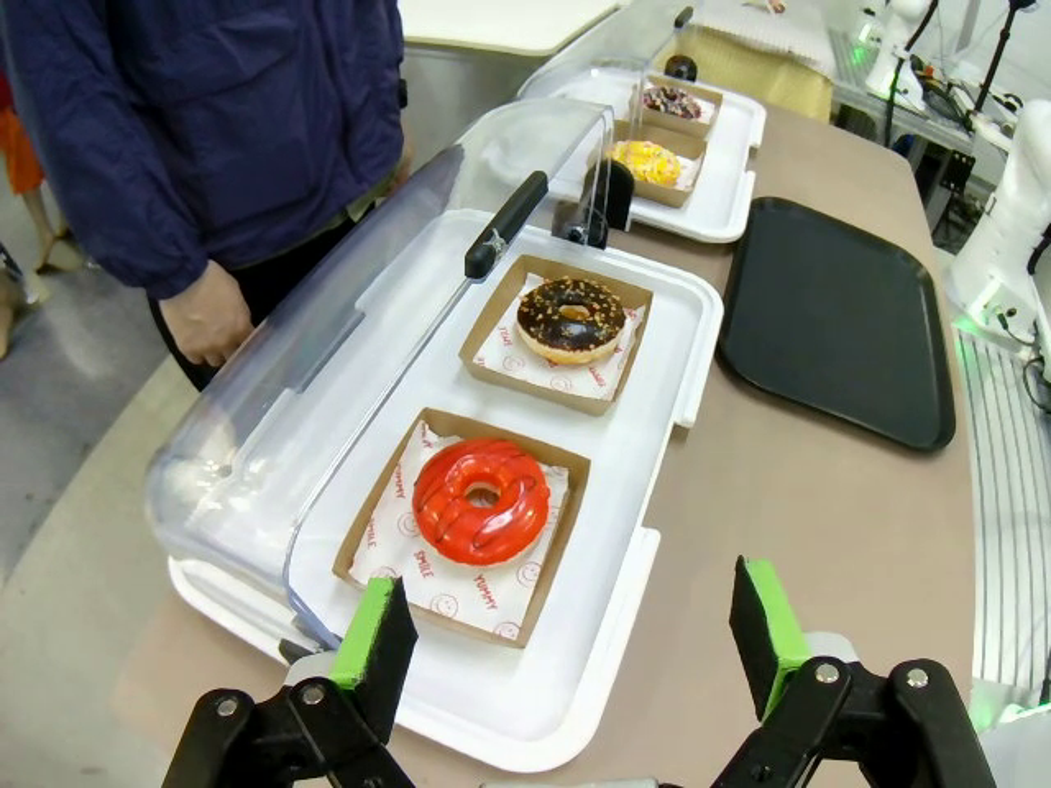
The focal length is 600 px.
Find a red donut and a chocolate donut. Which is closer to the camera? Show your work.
Red donut: pixel (472, 534), depth ~ 36.7 cm
Chocolate donut: pixel (570, 319), depth ~ 50.4 cm
Compare the depths: 36.7 < 50.4
Answer: red donut
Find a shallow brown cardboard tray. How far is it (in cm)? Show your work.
Location: (633, 296)
Edge pixels: (484, 309), (634, 356)
Apparent span = sqrt((634 - 484)**2 + (356 - 309)**2) = 157 px
Real span ~ 13.7 cm
Depth = focal length * real span / apparent span = 600 * 13.7 / 157 = 52.4 cm
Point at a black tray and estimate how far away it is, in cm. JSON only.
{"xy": [830, 327], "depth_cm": 56.4}
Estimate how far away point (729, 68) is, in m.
1.476
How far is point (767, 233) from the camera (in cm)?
65.6
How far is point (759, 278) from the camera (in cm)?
60.2
